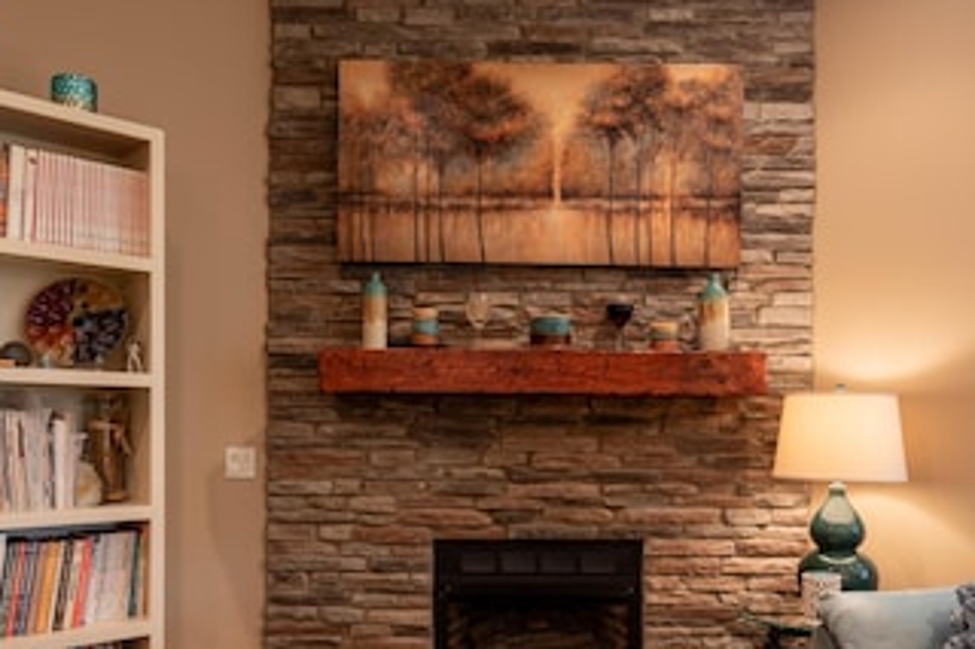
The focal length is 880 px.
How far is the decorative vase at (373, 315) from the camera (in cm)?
317.4
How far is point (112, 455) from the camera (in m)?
2.725
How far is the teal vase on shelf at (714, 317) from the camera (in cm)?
318.0
